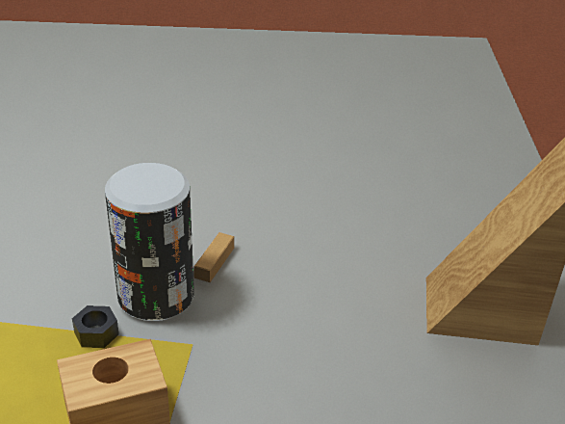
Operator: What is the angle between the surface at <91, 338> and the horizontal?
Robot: About 90 deg
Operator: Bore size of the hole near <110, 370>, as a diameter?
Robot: About 2.6 centimetres
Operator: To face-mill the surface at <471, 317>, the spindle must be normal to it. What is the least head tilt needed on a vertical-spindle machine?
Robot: About 90 deg
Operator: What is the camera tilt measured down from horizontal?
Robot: About 37 deg
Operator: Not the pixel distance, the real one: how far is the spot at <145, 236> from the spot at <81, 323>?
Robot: About 9.6 centimetres
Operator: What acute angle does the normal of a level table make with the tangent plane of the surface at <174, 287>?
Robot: About 0 deg
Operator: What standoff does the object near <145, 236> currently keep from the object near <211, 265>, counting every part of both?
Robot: About 0.8 centimetres
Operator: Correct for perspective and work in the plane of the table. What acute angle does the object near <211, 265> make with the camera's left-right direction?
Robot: About 69 deg
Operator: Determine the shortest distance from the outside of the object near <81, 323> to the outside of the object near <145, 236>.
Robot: About 1.3 centimetres
